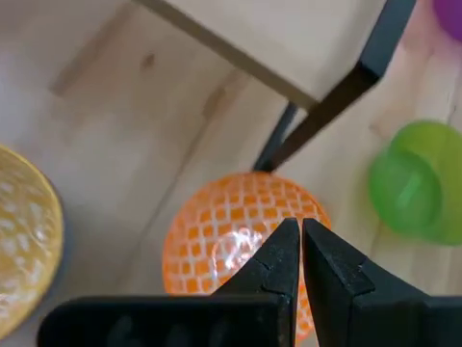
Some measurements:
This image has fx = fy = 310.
Input: how far left or right do the fingers have to go to be in line with the yellow bowl at pixel <12, 208>
Output: 0.178 m left.
Input: Along the approach direction, how far is the yellow bowl at pixel <12, 208> past the fingertips?
Output: 0.083 m.
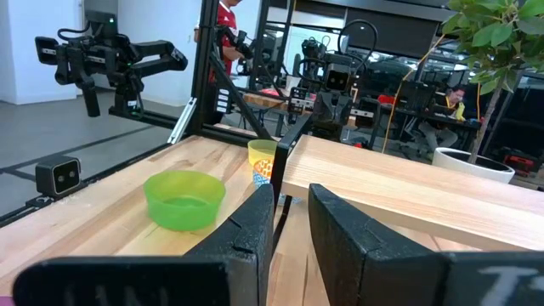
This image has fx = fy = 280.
Input: how far left or right do the fingers have to go to be in line with the bowl at pixel <184, 192>
Output: 0.157 m left.
Input: Along the approach direction, how far is the bowl at pixel <184, 192> past the fingertips?
Output: 0.317 m.
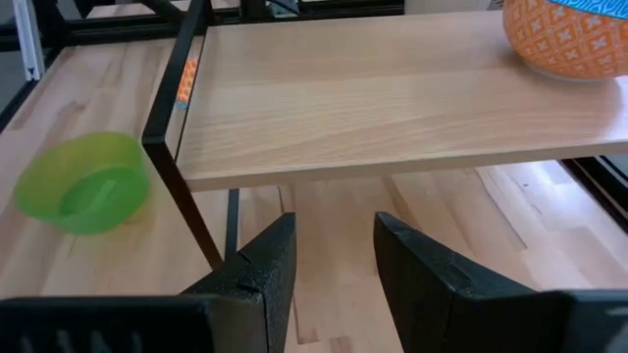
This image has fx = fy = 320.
Input: how far left or right do the fingers have to go to be in line with the orange patterned bowl at pixel <567, 37>
Output: 0.155 m right.
Input: Along the approach direction, how far is the orange patterned bowl at pixel <567, 37> past the fingertips?
Output: 0.128 m.
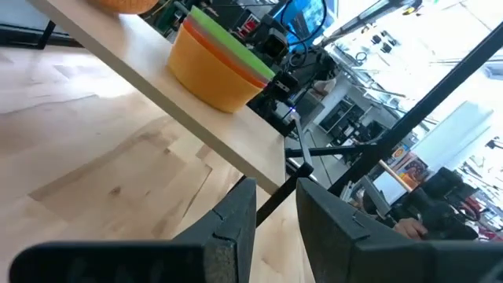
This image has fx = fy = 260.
Input: how far left or right do the fingers have to go to be in line with the round bowl at pixel <234, 64>
Output: 0.029 m left.
Input: Along the approach direction, how far is the round bowl at pixel <234, 64> past the fingertips?
Output: 0.165 m.
